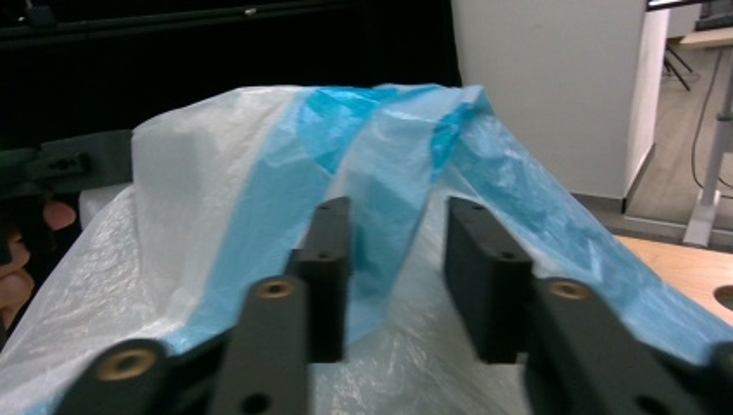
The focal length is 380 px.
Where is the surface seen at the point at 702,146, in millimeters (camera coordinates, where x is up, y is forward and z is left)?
(338, 2080, -1879)

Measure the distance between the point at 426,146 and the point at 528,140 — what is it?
186.3cm

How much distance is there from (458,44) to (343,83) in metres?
0.67

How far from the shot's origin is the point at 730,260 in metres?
0.42

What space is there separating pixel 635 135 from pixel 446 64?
0.89m

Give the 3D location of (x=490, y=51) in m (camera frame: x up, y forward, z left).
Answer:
(0.720, 1.729, -0.575)

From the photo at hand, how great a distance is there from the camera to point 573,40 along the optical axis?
1526 mm

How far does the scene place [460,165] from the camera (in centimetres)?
12.5

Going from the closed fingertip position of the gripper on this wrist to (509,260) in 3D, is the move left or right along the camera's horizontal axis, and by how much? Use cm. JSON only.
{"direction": "right", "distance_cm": 1.9}

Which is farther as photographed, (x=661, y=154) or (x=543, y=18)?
(x=661, y=154)

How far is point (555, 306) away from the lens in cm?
6.5

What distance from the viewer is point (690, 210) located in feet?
5.12

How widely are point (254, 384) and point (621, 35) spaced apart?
1.84 metres

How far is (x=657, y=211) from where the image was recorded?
5.246 feet

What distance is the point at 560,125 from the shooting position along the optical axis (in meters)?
1.68

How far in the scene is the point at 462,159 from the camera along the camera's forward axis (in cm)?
12.5

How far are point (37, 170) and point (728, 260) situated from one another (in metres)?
0.60

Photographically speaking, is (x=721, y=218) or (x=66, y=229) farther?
(x=721, y=218)

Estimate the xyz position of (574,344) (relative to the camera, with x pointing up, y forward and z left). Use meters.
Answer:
(-0.021, 0.057, -0.032)

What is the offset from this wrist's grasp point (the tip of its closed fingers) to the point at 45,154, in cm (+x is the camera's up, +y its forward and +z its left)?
(2.8, 4.3, 14.2)

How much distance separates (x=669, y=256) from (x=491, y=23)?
153.1cm

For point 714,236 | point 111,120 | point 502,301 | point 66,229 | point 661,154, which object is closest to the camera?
point 502,301

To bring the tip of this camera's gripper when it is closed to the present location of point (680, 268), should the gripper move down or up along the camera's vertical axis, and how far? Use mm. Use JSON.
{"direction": "down", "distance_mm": 63}

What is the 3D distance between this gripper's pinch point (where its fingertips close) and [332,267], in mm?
43

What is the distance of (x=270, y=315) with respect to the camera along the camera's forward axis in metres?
0.06

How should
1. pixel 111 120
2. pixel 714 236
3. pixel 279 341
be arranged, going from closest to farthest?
pixel 279 341
pixel 111 120
pixel 714 236
